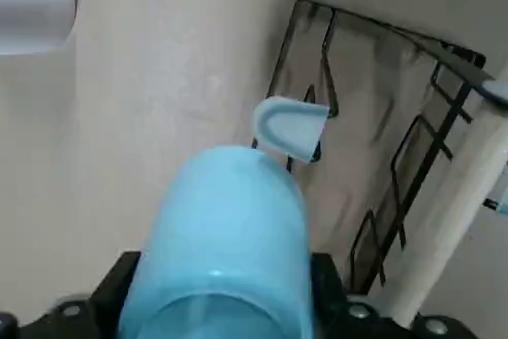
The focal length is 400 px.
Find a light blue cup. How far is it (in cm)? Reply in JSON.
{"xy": [219, 303], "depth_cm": 11.1}
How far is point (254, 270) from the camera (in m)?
0.112
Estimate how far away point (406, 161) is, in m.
0.306
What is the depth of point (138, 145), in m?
0.322
